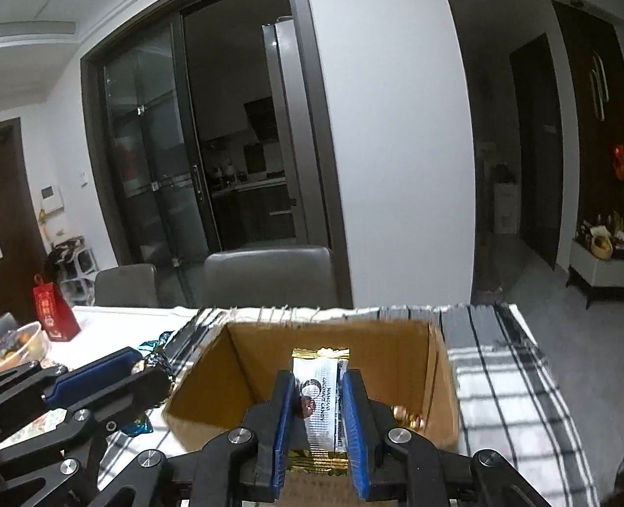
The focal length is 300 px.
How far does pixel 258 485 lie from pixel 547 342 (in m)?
1.886

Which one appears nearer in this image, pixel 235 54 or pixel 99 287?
pixel 99 287

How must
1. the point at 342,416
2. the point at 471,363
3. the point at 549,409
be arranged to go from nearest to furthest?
the point at 342,416, the point at 549,409, the point at 471,363

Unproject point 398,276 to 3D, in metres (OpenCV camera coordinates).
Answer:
(0.410, 0.103, 1.397)

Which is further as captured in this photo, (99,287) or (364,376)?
(99,287)

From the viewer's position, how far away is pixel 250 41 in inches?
114.51

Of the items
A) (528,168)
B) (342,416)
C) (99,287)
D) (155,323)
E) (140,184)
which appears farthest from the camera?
(528,168)

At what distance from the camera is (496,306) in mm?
529

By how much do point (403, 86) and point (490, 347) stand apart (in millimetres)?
1082

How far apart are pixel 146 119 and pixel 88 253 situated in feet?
3.586

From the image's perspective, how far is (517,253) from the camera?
8.114ft

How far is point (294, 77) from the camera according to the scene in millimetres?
1306

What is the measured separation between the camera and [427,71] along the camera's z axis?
1.029 m

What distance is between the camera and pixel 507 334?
0.442 meters

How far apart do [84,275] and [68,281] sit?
7.12 inches

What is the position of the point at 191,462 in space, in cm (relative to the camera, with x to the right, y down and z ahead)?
(-3.4, 5.6, 6.3)

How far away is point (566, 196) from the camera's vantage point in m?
1.787

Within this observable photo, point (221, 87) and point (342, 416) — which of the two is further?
point (221, 87)

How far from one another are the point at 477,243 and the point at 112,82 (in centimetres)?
237.8

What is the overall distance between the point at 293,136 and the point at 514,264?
7.087 ft

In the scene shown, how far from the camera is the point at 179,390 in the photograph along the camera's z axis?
0.232 metres

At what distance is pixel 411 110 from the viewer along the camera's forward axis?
1111mm

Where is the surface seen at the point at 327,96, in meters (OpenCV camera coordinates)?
(0.061, -0.683, 1.176)
